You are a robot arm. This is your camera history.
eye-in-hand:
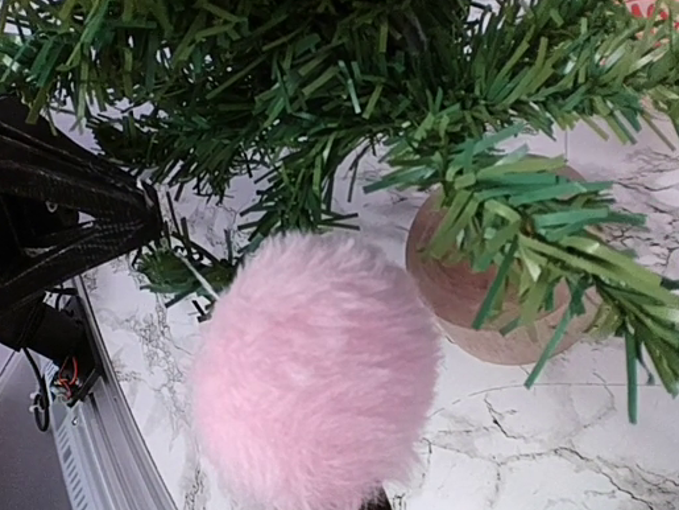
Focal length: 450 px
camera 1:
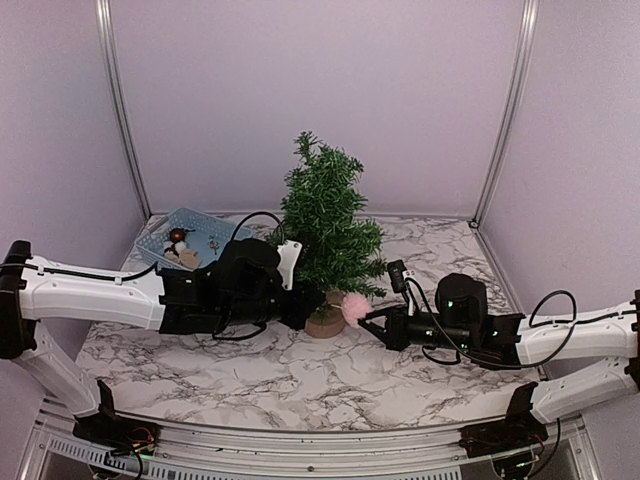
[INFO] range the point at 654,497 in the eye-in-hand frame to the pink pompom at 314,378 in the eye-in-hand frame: 19 centimeters
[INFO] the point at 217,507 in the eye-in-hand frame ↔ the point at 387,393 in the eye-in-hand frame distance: 27 centimeters
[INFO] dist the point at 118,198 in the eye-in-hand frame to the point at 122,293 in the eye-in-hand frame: 46 centimeters
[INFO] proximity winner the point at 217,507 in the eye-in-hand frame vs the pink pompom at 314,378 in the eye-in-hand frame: the pink pompom at 314,378 in the eye-in-hand frame
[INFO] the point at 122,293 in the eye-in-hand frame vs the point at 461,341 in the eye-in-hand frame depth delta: 26 centimeters
